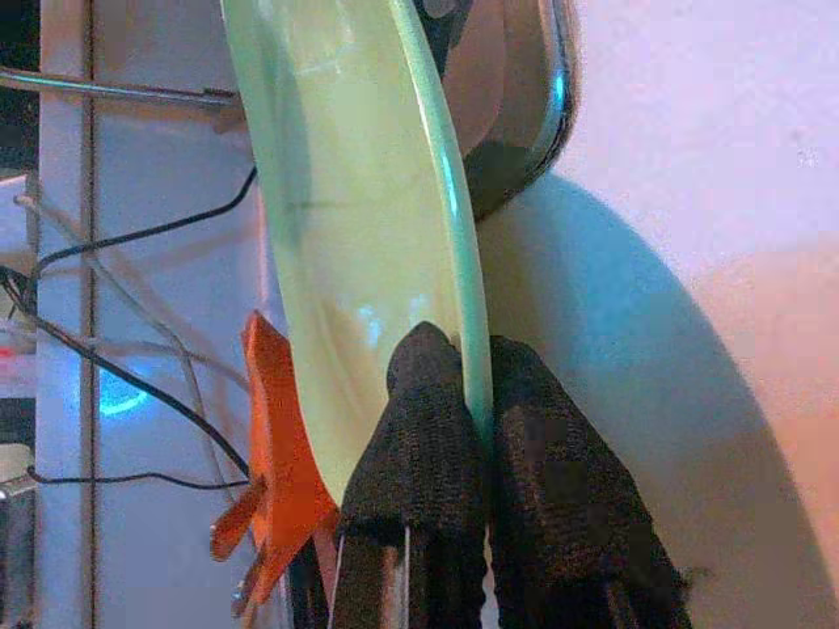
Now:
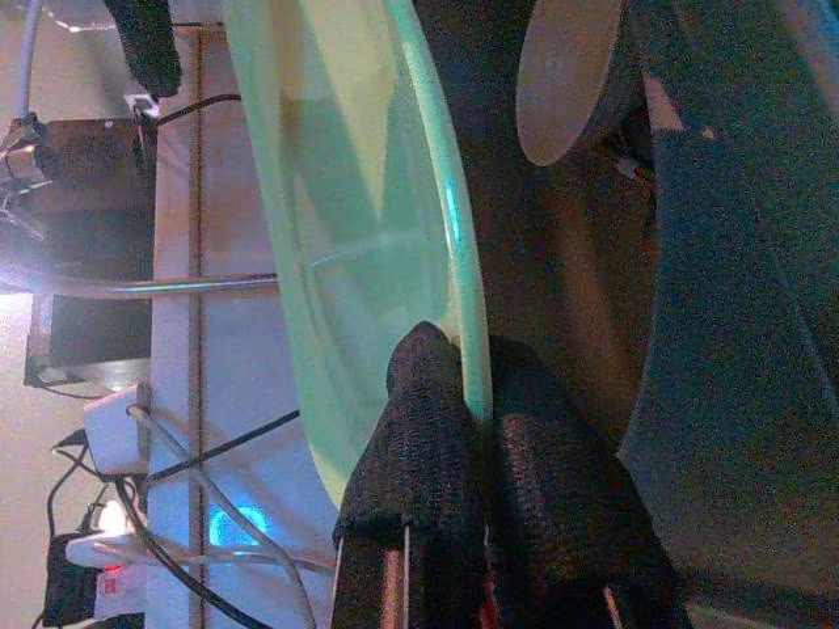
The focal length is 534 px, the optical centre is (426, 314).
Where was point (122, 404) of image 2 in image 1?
[9, 194]
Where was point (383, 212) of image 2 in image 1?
out of view
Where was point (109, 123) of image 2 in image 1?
out of view
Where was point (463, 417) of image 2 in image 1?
on the gripper
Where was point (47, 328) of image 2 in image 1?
out of view
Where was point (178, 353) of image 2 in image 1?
[70, 155]
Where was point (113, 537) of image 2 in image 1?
[0, 322]
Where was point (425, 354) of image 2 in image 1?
on the gripper
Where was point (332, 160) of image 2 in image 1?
out of view
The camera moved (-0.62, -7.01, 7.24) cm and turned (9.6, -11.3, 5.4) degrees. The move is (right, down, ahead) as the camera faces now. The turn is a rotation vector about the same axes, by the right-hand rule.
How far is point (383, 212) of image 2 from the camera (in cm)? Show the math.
Match in image 1: out of view, so can't triangulate
Depth ≈ 16.2 cm
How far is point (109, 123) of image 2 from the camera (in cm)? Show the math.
Match in image 1: out of view, so can't triangulate
Depth ≈ 61.1 cm
